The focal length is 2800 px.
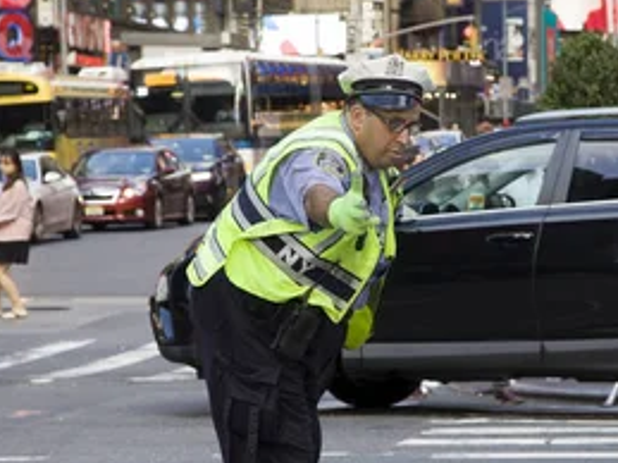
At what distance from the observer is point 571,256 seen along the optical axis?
15374 mm

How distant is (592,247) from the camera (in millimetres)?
15360

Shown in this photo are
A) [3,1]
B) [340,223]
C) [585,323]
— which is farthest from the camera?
[3,1]

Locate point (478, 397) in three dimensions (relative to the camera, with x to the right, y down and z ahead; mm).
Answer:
(1087, 1065, 17956)

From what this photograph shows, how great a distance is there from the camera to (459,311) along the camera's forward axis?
15.6 metres

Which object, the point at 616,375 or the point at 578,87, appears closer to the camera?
the point at 616,375

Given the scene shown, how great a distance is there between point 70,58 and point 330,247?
2458 inches

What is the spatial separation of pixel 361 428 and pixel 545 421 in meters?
1.15

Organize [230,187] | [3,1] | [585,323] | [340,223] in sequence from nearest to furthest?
1. [340,223]
2. [585,323]
3. [230,187]
4. [3,1]

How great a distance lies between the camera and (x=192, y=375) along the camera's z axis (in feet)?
66.1

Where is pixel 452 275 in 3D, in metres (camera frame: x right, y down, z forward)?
(0.80, 0.25, 15.60)

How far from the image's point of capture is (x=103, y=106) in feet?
189

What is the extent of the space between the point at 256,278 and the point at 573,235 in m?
7.52

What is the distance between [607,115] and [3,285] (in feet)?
42.5

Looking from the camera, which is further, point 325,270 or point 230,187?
point 230,187

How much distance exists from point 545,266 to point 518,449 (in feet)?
6.35

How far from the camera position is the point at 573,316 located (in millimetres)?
15377

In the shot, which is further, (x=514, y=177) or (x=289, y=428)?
(x=514, y=177)

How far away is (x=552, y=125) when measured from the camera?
15.8m

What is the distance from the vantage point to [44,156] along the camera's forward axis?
44118mm

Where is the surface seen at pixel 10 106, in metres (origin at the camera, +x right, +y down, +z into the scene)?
(-5.59, -2.35, 52.97)

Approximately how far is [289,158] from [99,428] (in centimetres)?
770

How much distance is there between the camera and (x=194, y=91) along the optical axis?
61.4 metres
